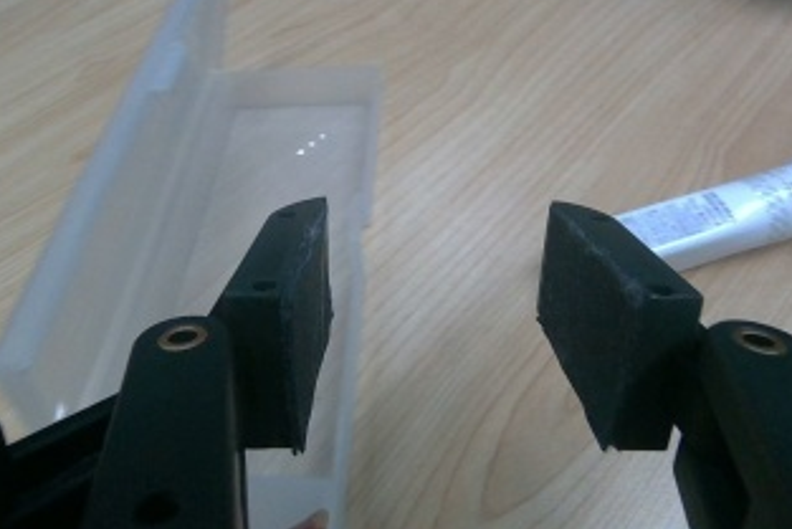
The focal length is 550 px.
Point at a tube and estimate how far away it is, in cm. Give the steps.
Pixel: (737, 213)
Edges: (724, 184), (744, 252)
Size in pixels = √((744 - 724)² + (252 - 184)²) = 71 px
True size ≈ 2.4 cm
Depth = focal length · true size / size in pixels = 550 · 2.4 / 71 = 18.6 cm
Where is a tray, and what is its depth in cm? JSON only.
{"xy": [282, 153], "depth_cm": 24.0}
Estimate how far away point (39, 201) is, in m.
0.236
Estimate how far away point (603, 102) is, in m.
0.243
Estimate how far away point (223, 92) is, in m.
0.260
